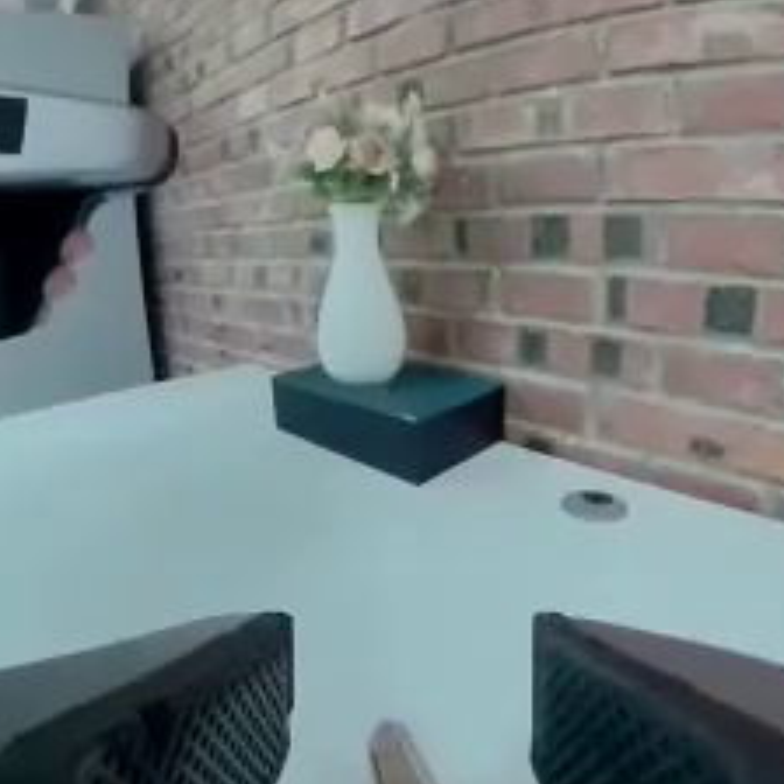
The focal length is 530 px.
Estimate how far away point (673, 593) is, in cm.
33.2
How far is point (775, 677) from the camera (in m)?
0.065
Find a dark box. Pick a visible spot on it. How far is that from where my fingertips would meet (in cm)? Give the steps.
Where the fingertips would meet: pixel (366, 600), depth ~ 10.7 cm
Dark box: pixel (425, 421), depth ~ 50.7 cm
Forward = object depth - fingertip depth = 50.7 - 10.7 = 40.0 cm
Right of the fingertips ~ 3.3 cm
Down from the fingertips ~ 1.5 cm
Straight-line distance = sqrt(forward**2 + right**2 + down**2) = sqrt(40.0**2 + 3.3**2 + 1.5**2) = 40.2 cm
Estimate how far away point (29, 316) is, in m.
0.198
